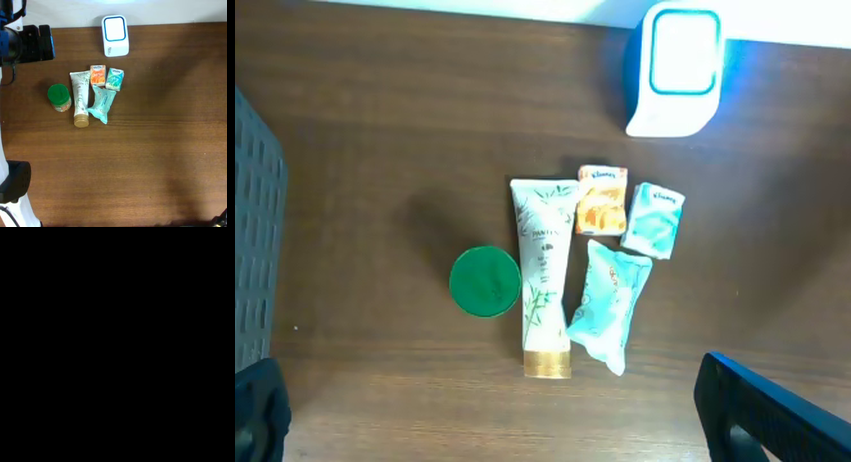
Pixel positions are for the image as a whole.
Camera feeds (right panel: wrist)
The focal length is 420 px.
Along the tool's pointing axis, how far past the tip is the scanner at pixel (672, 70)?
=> Looks like 39.8 centimetres.
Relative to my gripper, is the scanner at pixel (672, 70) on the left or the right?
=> The scanner at pixel (672, 70)? right.
